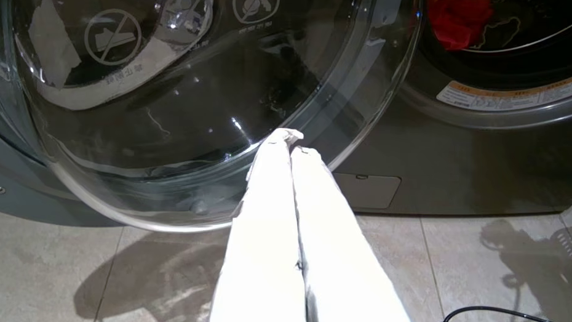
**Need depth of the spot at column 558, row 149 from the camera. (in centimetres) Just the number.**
77.4

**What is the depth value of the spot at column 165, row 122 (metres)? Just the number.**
0.429

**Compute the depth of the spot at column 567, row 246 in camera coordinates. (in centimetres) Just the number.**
90.2

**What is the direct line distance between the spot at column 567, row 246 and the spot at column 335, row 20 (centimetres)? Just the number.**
78.5

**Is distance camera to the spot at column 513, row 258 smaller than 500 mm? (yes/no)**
no

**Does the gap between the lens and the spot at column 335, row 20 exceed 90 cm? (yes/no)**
no

